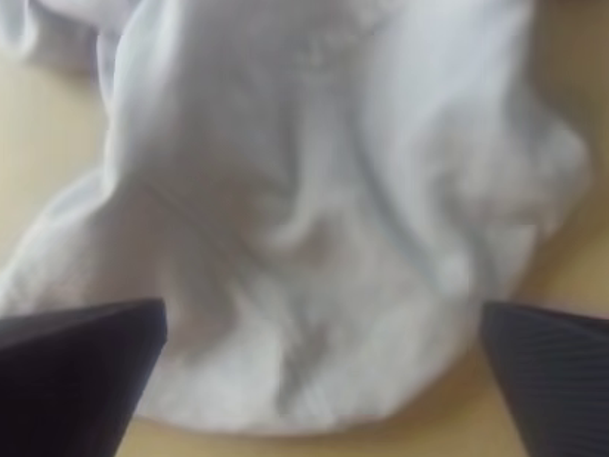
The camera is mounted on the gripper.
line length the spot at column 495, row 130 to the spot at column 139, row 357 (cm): 13.7
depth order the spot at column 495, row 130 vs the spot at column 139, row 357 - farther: spot at column 495, row 130
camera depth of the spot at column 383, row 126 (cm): 19.2
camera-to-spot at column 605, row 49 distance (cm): 19.7
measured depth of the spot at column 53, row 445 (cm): 6.7
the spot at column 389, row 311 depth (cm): 18.8
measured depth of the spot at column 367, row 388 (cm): 17.7
